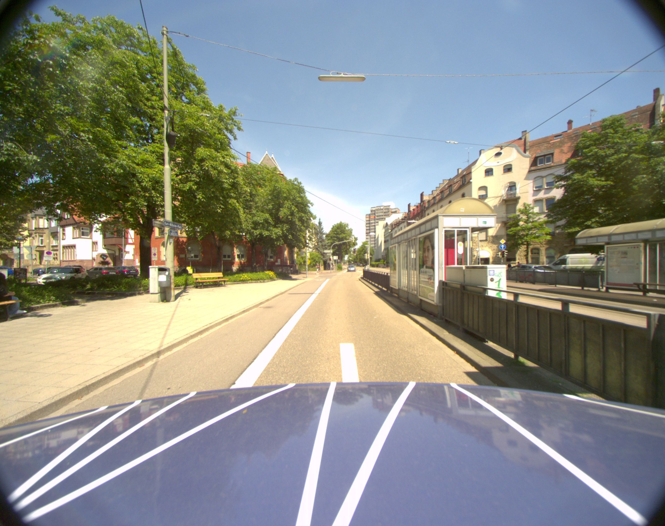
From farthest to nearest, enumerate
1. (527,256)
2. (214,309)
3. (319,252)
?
1. (319,252)
2. (527,256)
3. (214,309)

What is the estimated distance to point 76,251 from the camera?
136 feet

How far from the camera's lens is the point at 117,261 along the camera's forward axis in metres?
42.4

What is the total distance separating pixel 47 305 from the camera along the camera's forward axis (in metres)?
7.08

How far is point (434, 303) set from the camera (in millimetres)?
5621

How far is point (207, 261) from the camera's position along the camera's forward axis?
33.1 m

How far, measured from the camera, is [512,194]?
3559 cm

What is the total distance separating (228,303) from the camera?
949cm

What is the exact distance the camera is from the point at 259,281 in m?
17.9

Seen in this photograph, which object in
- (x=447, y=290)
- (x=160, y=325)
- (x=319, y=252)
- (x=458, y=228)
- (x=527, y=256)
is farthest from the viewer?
(x=319, y=252)

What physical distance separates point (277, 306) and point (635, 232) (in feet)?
44.9

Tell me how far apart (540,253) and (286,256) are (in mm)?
39664

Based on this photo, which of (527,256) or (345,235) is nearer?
(527,256)

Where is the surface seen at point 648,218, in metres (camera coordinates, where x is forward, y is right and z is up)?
(15.44, 20.78, 3.10)

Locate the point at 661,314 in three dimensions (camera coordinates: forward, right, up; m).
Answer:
(7.19, 10.08, -1.49)

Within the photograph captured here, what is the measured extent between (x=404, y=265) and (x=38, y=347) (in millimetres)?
9280

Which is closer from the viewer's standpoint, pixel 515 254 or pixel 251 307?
pixel 251 307

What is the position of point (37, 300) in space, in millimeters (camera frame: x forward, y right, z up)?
(7063, -8979, -1042)

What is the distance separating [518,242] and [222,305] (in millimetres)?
39502

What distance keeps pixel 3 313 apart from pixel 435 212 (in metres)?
58.9

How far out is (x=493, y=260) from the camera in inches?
1473

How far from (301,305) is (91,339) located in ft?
19.5

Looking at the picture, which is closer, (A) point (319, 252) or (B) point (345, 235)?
(A) point (319, 252)
